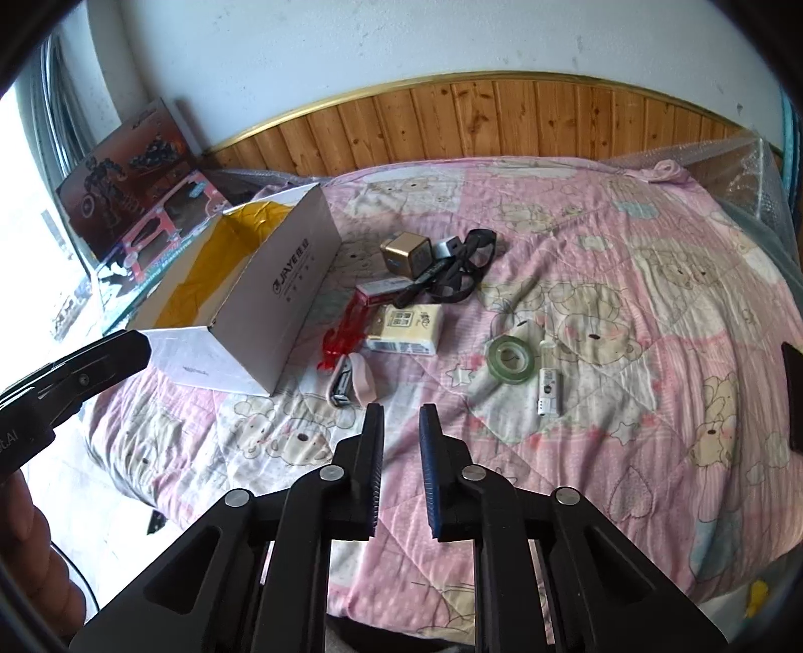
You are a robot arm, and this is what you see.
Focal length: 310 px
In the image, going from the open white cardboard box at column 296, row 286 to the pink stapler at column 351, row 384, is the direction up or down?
Down.
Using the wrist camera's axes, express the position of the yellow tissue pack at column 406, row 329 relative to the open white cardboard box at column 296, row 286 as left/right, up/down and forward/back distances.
143 mm right, 58 mm down and 67 mm back.
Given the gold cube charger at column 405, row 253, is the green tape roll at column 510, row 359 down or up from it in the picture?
Down.
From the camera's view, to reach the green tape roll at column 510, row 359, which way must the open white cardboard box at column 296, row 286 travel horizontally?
Right.
